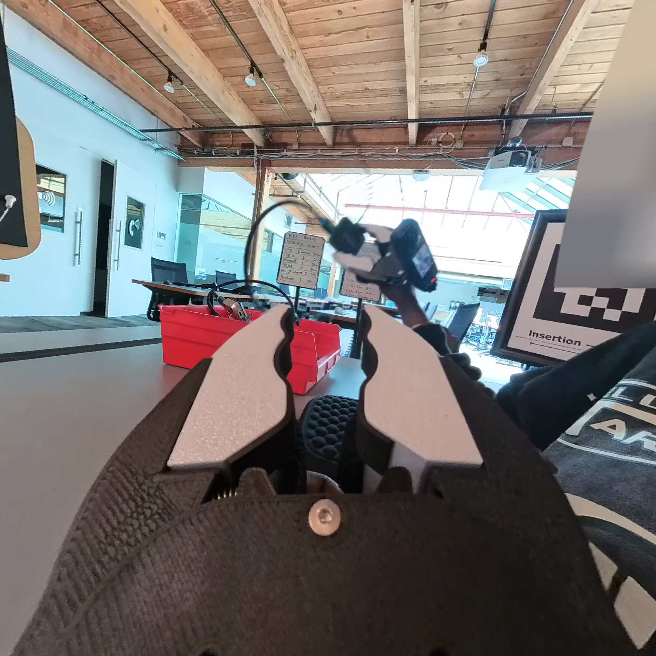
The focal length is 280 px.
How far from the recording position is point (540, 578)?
0.04m

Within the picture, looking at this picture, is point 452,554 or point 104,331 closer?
point 452,554

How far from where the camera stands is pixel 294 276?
1693 mm

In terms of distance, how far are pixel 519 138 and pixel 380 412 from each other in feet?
14.68

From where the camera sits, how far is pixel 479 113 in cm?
349.9

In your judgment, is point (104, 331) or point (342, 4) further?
point (342, 4)

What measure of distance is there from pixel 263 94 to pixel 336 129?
1132mm

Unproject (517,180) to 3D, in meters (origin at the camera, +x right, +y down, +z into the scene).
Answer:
(2.278, -1.776, 3.315)

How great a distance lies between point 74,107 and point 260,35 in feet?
9.16

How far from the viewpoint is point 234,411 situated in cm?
7.4

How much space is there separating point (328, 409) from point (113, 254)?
5.36 metres

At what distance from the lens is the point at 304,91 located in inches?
127.72

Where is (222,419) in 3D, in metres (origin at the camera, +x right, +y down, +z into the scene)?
(-0.028, 0.024, 0.072)

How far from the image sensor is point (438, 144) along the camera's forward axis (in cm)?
391.8

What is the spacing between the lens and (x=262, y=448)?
6.7 cm

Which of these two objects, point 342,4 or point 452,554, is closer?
point 452,554

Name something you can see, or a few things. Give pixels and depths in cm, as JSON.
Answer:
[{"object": "switch", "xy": [346, 234], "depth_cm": 48.4}, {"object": "grey table", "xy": [71, 408], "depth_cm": 29.6}, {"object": "red bin", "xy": [199, 333], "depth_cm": 45.4}, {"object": "framed marker sign", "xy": [554, 305], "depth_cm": 50.8}]

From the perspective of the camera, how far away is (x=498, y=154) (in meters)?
3.24
